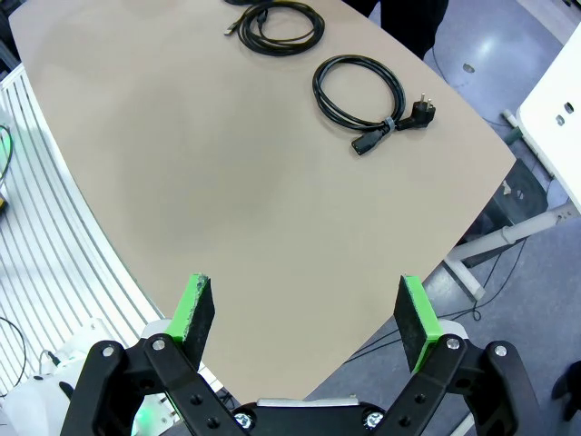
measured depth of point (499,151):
489 millimetres.
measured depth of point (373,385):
1211 millimetres.
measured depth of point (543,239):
1378 millimetres.
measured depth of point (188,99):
474 millimetres.
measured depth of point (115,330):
518 millimetres.
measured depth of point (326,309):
413 millimetres.
